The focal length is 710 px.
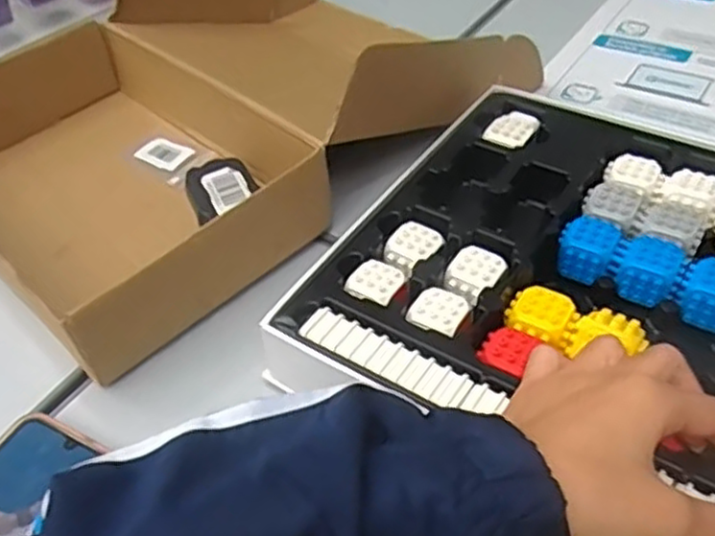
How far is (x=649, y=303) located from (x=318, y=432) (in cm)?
25.3

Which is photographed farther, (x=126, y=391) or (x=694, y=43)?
(x=694, y=43)

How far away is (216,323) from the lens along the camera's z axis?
0.47 metres

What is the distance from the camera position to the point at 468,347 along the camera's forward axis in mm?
398

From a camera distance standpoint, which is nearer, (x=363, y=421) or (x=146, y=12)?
(x=363, y=421)

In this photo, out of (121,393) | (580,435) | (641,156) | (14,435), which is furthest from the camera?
(641,156)

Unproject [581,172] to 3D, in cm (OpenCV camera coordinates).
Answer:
(15.1, -6.5, 49.8)

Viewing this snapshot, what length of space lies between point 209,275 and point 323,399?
0.16 metres

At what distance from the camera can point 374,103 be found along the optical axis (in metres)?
0.50

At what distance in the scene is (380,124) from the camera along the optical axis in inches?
20.44

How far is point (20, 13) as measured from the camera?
74.1cm

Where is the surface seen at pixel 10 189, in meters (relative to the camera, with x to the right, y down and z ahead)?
(-0.301, -0.068, 0.592)

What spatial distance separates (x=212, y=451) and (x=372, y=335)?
141mm

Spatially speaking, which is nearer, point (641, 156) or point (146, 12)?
point (641, 156)

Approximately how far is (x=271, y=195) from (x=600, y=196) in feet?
0.72

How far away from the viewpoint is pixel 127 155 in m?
0.59

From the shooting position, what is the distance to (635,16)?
0.72 m

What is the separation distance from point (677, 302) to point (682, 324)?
0.54 inches

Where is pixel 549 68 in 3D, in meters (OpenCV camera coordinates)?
(0.173, -0.181, 0.666)

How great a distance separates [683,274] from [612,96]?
24.5 centimetres

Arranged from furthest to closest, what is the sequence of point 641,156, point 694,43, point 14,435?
point 694,43 → point 641,156 → point 14,435

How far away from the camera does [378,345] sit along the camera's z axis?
0.39 m

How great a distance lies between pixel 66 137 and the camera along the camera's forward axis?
2.026 feet
